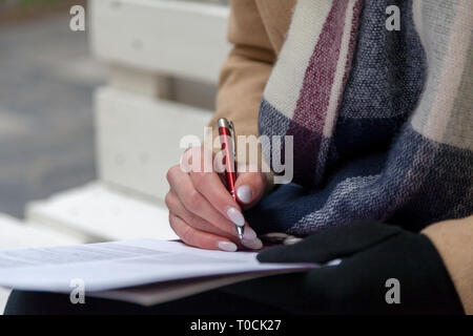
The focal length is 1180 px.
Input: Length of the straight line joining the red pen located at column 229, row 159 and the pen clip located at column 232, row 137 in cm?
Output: 6.1
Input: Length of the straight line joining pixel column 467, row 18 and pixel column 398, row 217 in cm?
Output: 20.1
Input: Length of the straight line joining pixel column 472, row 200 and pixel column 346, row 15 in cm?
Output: 21.5
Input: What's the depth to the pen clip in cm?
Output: 126.3
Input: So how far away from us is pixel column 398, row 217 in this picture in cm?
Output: 112.8
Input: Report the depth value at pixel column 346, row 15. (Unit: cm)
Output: 114.4
